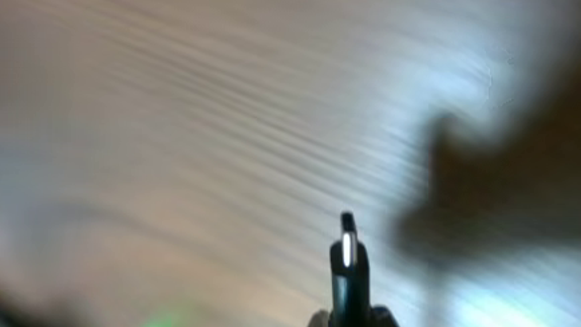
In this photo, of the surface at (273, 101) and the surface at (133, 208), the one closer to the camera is the surface at (273, 101).
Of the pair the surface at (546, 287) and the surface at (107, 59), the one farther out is the surface at (107, 59).
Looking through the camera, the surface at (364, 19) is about 80 mm away.
